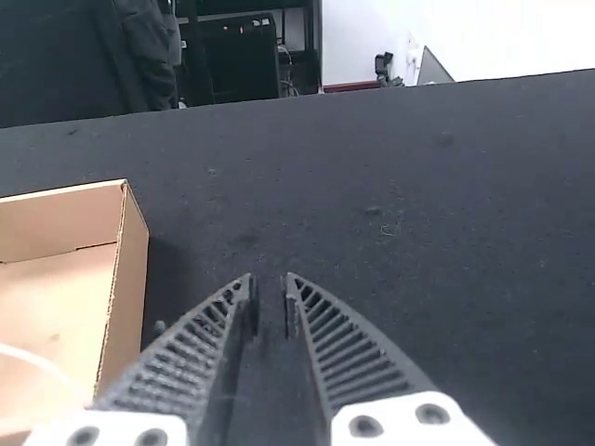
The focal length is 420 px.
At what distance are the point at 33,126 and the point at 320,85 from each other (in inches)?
47.64

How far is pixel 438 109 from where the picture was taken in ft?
1.16

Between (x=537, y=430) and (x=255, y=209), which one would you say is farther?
(x=255, y=209)

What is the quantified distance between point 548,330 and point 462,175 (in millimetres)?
121

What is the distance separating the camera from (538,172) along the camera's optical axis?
0.30 metres

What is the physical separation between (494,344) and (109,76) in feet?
2.02

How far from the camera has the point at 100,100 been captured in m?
0.64

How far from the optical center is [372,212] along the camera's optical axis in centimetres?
28.2

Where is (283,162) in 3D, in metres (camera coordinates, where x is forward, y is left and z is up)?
(0.321, 0.007, 0.043)

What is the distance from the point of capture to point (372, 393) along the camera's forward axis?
8.6 centimetres

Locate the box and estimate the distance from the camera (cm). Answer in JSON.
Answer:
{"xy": [65, 269], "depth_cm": 26.2}

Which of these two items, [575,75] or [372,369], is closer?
[372,369]

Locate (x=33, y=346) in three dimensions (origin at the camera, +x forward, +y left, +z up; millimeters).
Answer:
(229, 140, -69)

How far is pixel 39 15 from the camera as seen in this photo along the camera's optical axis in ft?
1.73

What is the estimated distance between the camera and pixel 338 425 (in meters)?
0.08

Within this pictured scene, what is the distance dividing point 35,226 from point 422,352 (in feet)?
0.79

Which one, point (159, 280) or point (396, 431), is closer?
point (396, 431)

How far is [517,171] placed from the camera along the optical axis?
0.30m
